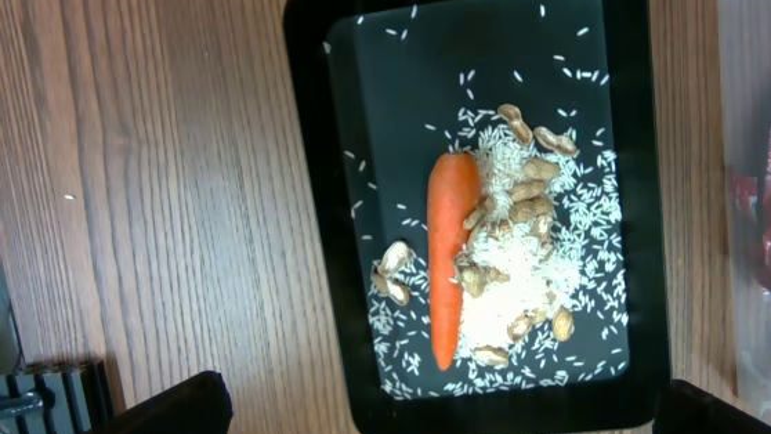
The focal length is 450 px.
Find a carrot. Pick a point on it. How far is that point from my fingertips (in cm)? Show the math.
Where the fingertips would meet: pixel (439, 398), depth ≈ 9.5 cm
Carrot: pixel (456, 184), depth ≈ 25.5 cm
Ahead = object depth - fingertip depth = 25.5 - 9.5 = 16.0 cm
Right of the fingertips ≈ 0.8 cm
Down from the fingertips ≈ -6.5 cm
Straight-line distance = √(ahead² + right² + down²) = √(16.0² + 0.8² + (-6.5)²) = 17.3 cm
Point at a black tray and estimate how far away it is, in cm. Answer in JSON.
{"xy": [610, 404], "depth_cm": 29.5}
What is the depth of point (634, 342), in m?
0.29
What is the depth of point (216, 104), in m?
0.28
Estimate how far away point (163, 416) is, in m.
0.07
